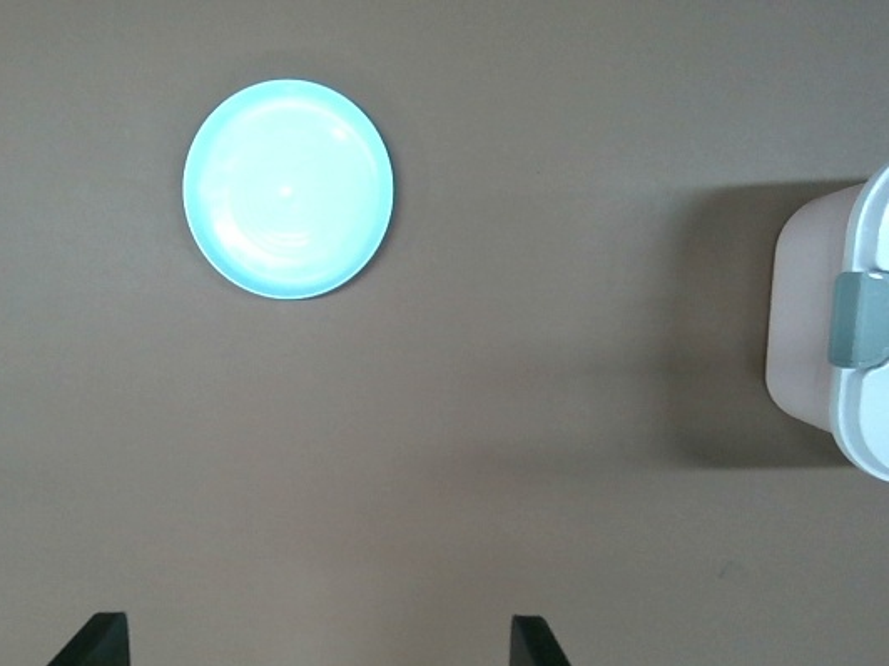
the light blue plate width estimate - 18.5 cm
